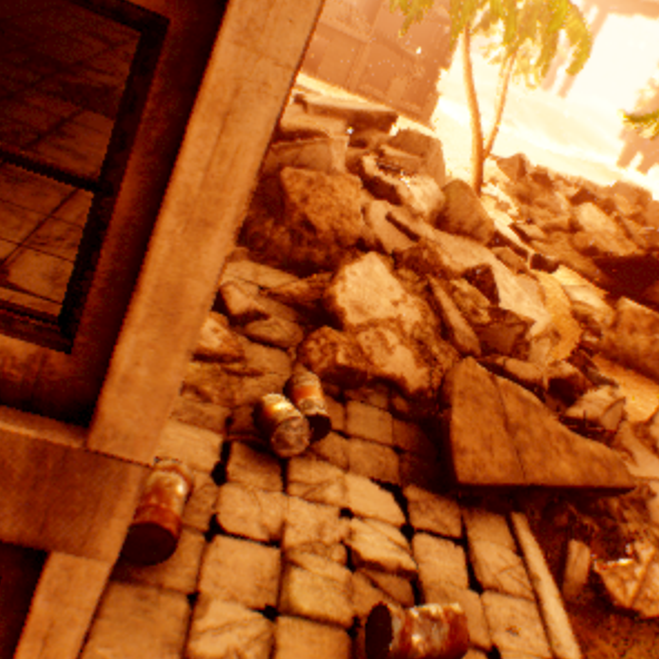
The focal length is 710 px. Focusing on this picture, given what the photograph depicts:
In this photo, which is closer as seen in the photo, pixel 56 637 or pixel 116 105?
pixel 56 637

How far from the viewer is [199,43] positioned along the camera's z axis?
2777 millimetres

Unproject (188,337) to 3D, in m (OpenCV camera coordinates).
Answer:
(-0.60, 0.02, 3.26)

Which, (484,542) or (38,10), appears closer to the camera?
(484,542)

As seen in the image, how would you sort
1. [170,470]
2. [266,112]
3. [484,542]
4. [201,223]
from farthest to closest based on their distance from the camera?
[484,542] > [170,470] > [201,223] > [266,112]

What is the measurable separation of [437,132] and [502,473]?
33.3 meters

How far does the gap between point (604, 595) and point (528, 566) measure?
1.18 metres

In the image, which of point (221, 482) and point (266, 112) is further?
point (221, 482)

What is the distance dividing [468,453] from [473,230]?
9.58 m

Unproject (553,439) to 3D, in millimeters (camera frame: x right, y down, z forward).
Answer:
(3590, 1731, 11094)

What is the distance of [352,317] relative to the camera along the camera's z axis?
12462 mm

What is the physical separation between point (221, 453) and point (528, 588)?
167 inches

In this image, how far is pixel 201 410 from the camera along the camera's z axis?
1008 cm

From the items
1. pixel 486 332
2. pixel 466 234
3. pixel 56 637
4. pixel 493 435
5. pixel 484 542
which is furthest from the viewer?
pixel 466 234

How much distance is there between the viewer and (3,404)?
357cm

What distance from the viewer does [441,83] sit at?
73.9 metres

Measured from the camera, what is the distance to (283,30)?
2629 mm

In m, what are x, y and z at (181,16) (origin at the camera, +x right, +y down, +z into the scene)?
(-0.55, -1.20, 2.73)

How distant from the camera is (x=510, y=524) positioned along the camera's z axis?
33.1 feet

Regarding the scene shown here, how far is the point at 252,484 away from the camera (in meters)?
8.98

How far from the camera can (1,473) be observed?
360cm

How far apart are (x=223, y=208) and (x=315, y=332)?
9.05 metres

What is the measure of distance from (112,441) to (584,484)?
358 inches
